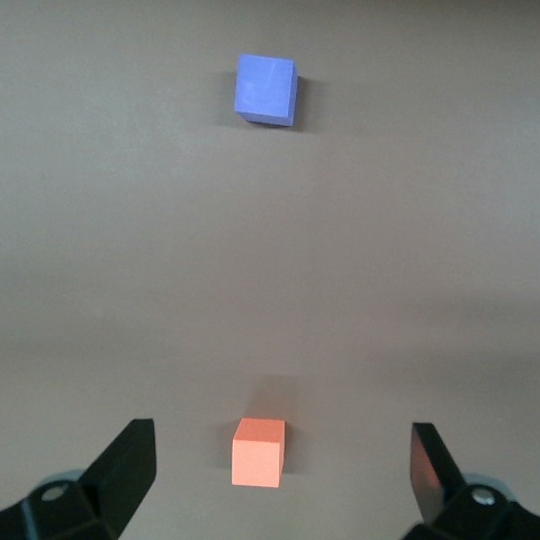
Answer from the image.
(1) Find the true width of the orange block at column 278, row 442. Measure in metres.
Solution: ~0.065 metres
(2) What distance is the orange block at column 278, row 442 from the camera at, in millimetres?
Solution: ~547 millimetres
